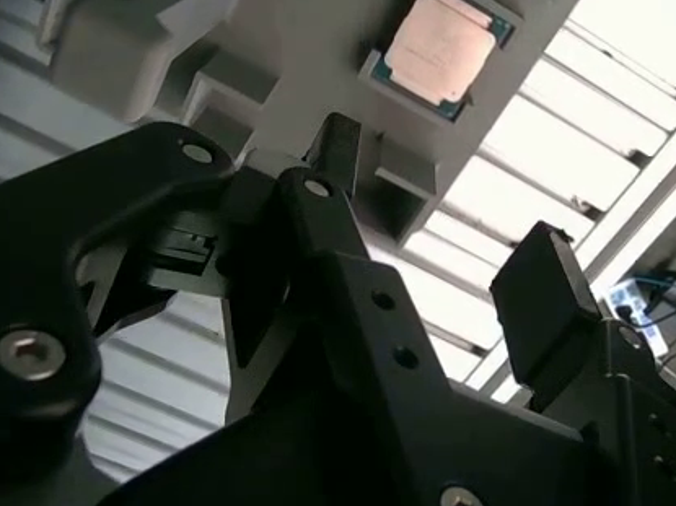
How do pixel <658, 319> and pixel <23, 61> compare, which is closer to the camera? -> Pixel <23, 61>.
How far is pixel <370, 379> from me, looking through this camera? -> 73 mm.
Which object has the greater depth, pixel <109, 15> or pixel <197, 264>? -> Pixel <109, 15>.
